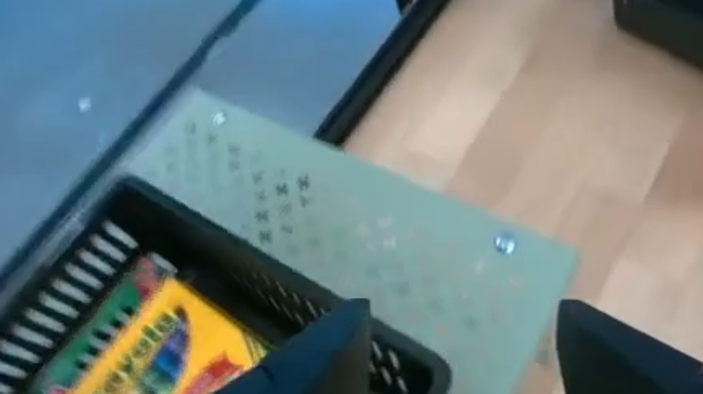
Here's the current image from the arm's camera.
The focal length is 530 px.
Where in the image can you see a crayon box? 158,347
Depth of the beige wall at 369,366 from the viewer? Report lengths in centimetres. Beige wall not visible
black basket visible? Yes
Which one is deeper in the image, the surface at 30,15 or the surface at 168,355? surface at 30,15
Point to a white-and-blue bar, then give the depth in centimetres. Can't see any white-and-blue bar
